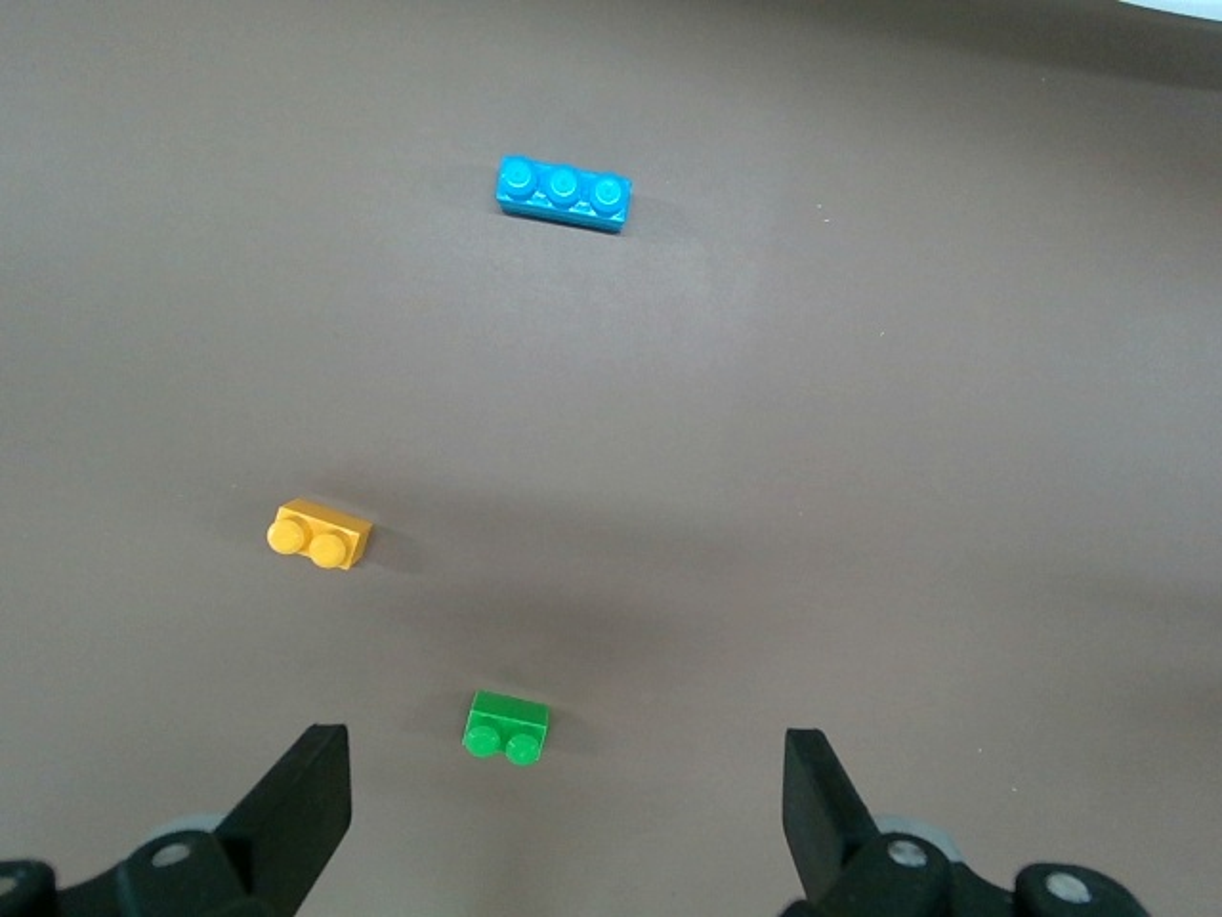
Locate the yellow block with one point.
(x=321, y=535)
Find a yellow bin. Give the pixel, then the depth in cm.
no yellow bin in view
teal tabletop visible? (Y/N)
N
